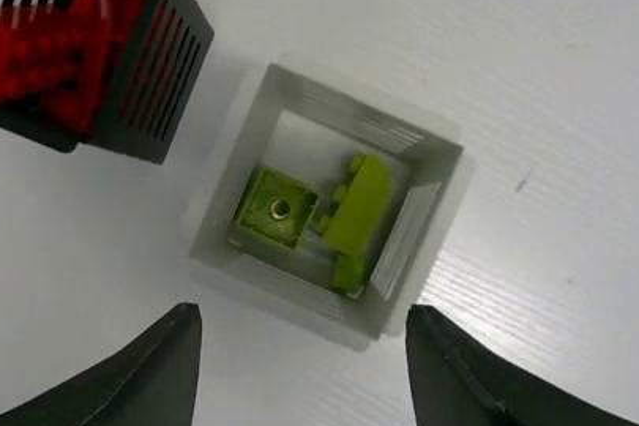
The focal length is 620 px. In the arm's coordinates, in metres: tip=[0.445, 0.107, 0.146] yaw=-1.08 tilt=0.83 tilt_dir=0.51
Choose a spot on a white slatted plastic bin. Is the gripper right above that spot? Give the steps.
White slatted plastic bin: at (366, 108)
Spot straight below the gripper: (314, 258)
Offset right in the picture ≈ 0.021 m
Offset up in the picture ≈ 0.063 m
Picture right, in the arm's axes = (cos(yaw), sin(yaw)) = (cos(-1.08), sin(-1.08)) = (0.471, -0.882)
Picture up, in the arm's axes = (-sin(yaw), cos(yaw)) = (0.882, 0.471)
Move = offset right × picture right + offset up × picture up = 0.021 × (0.471, -0.882) + 0.063 × (0.882, 0.471) = (0.065, 0.011) m
New position = tip + move = (0.445, 0.107) + (0.065, 0.011) = (0.510, 0.118) m
Distance to move = √(0.065² + 0.011²) = 0.066 m
Lined up (within 0.02 m)? 0.066 ≥ 0.02, so no
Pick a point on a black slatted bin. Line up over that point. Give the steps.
Black slatted bin: at (169, 59)
Spot straight below the gripper: (314, 258)
Offset right in the picture ≈ -0.060 m
Offset up in the picture ≈ 0.090 m
Picture right, in the arm's axes = (cos(yaw), sin(yaw)) = (cos(-1.08), sin(-1.08)) = (0.471, -0.882)
Picture up, in the arm's axes = (-sin(yaw), cos(yaw)) = (0.882, 0.471)
Move = offset right × picture right + offset up × picture up = -0.060 × (0.471, -0.882) + 0.090 × (0.882, 0.471) = (0.051, 0.095) m
New position = tip + move = (0.445, 0.107) + (0.051, 0.095) = (0.496, 0.202) m
Distance to move = √(0.051² + 0.095²) = 0.108 m
Lined up before moving (within 0.02 m)? 0.108 ≥ 0.02, so no
